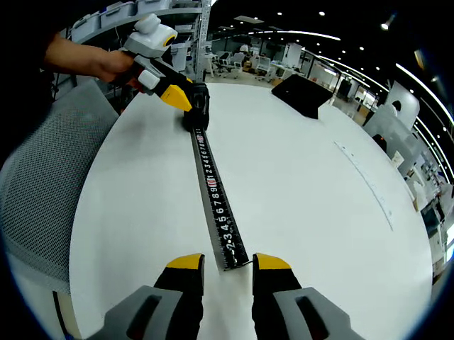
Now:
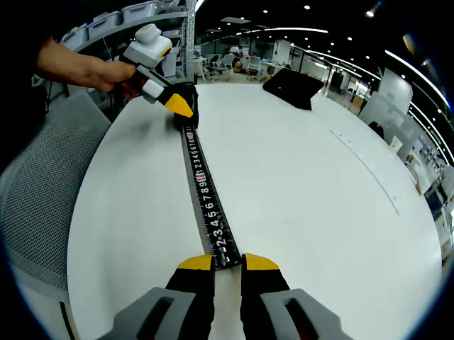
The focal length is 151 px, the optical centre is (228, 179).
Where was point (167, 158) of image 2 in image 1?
[176, 158]
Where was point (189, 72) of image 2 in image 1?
[198, 68]
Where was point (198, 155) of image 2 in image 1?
[208, 160]
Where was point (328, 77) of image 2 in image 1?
[336, 84]
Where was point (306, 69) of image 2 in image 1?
[315, 74]
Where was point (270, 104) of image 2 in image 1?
[278, 110]
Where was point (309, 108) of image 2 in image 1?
[316, 117]
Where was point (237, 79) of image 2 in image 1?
[245, 78]
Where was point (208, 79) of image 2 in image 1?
[217, 76]
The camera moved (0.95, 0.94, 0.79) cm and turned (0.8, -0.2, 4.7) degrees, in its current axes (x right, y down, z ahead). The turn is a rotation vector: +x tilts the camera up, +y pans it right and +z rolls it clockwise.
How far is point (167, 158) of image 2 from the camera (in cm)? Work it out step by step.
Match in image 1: (176, 158)
Lens distortion: small
Without the rotation = (176, 158) rotated by (-0.8, 0.2, -4.7) degrees = (175, 164)
Parallax in x = 175 − 167 = 8 px, too small to triangulate
Estimated depth ≈ 20.9 cm
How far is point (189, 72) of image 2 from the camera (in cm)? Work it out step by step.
Match in image 1: (198, 68)
Lens distortion: too large to triangulate
Estimated depth ≈ 83.3 cm
